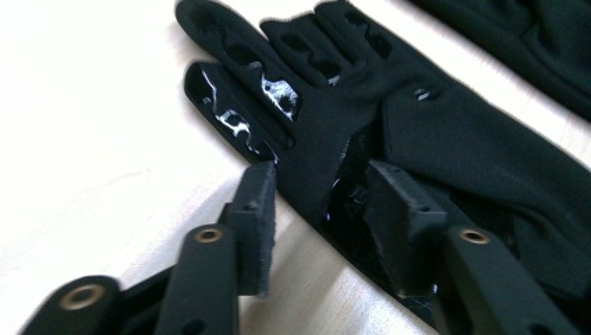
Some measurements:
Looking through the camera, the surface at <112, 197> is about 11 centimeters away.
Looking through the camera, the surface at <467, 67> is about 16 centimeters away.
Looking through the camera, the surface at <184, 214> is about 11 centimeters away.
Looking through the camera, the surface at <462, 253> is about 6 centimeters away.
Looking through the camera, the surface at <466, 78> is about 15 centimeters away.
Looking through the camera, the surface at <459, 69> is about 15 centimeters away.
